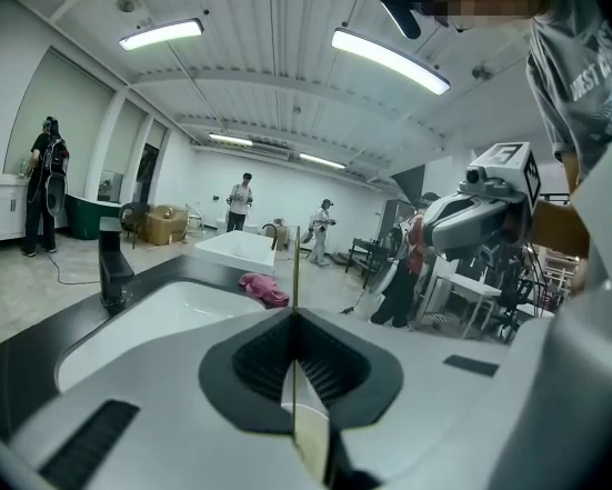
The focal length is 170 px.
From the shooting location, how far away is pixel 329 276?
3.51 metres

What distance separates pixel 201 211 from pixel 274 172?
8.196 feet

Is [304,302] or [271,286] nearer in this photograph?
[271,286]

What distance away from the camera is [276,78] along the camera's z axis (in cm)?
161.1

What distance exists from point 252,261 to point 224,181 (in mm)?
3994

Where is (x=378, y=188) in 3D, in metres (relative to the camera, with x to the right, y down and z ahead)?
(2.144, -1.639, 4.600)

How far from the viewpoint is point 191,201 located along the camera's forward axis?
170.20 inches

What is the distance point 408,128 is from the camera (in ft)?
6.44

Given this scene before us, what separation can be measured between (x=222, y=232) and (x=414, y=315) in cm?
452.5

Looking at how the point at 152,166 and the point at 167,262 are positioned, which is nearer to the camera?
the point at 167,262

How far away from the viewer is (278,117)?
8.911ft

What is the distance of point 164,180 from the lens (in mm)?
3351

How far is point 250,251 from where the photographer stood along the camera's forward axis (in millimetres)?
2550

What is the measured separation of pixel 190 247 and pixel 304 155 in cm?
326.7

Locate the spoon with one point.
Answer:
(308,430)

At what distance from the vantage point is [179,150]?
11.381ft

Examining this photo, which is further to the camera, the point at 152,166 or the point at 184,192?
the point at 184,192

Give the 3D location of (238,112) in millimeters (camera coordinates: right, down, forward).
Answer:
(-1357, -2678, 2661)
